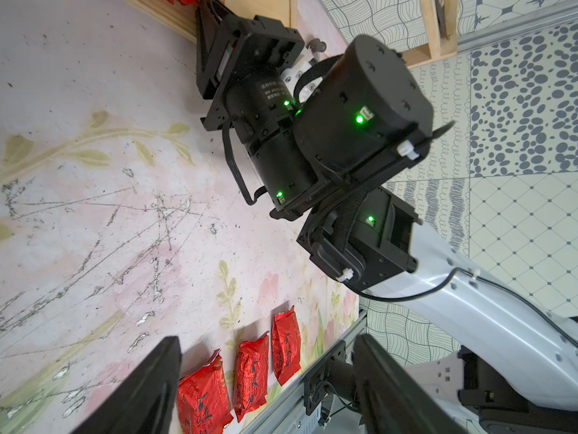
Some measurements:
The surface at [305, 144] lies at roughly 156 millimeters from the camera.
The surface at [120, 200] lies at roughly 201 millimeters from the camera.
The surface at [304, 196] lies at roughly 179 millimeters from the camera.
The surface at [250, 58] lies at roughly 181 millimeters from the camera.
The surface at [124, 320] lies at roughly 207 millimeters from the camera.
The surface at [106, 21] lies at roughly 186 millimeters from the camera.
